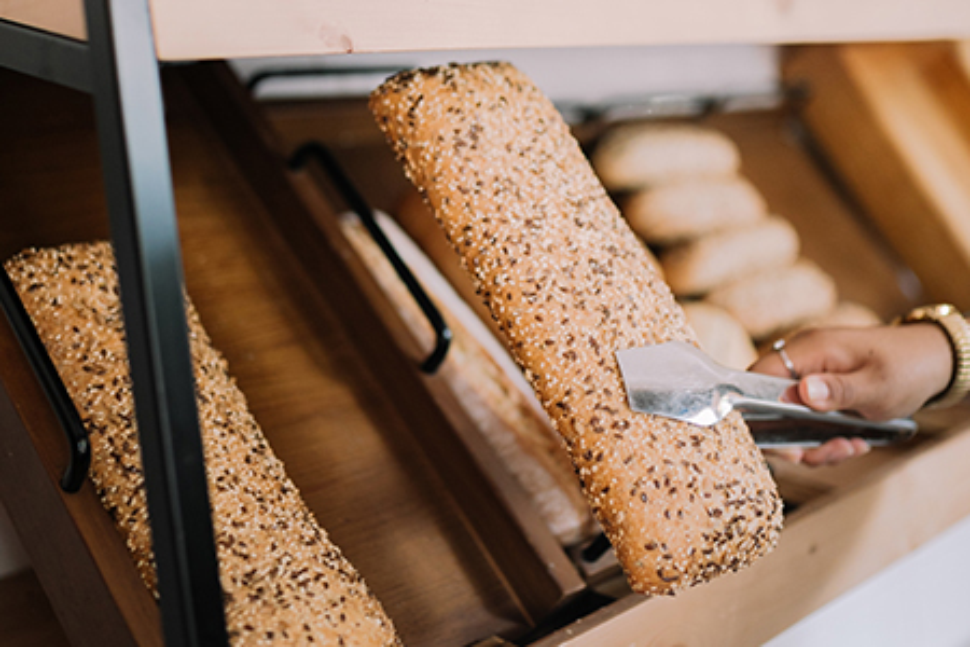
In this photo, of the metal tongs at (740,393) and the black metal bar at (382,244), the more distant one is the black metal bar.
In this photo, of the spot at pixel (514,141) and the spot at pixel (386,372), the more distant one is the spot at pixel (386,372).
In this photo, of the spot at pixel (350,397) and the spot at pixel (559,231), the more distant one is the spot at pixel (350,397).
